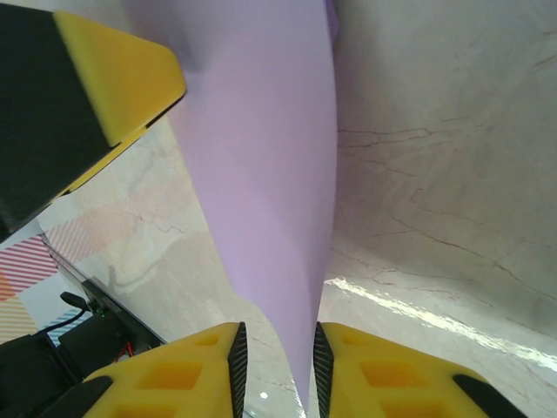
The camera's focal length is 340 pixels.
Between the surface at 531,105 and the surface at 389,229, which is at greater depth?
The surface at 389,229
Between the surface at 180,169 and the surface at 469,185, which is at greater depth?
The surface at 180,169
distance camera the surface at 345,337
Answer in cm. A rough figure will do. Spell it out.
Eight centimetres
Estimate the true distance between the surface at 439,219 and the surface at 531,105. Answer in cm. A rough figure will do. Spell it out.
Three centimetres
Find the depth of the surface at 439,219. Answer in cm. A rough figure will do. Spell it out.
Nine centimetres
